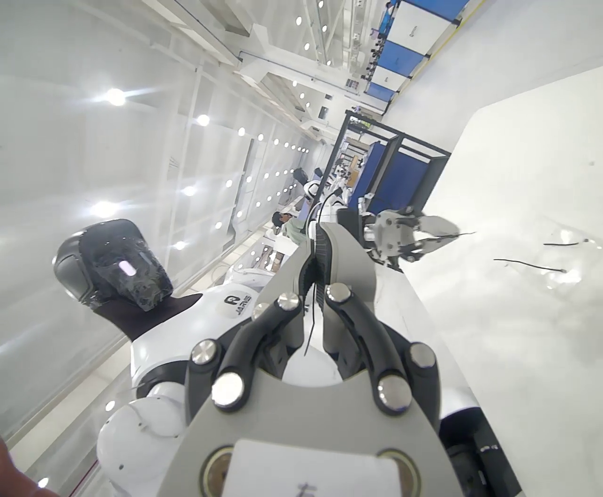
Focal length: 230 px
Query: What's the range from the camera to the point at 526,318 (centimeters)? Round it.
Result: Around 33 centimeters.
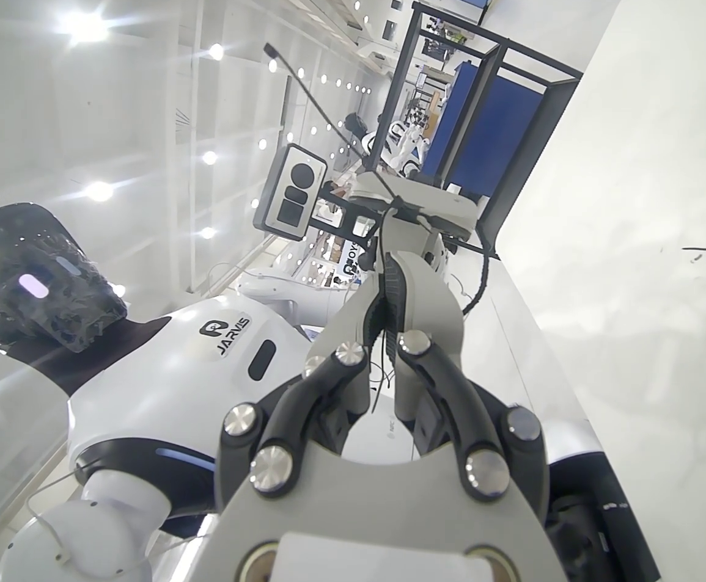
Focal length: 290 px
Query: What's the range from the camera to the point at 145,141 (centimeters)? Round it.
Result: Around 348 centimeters.
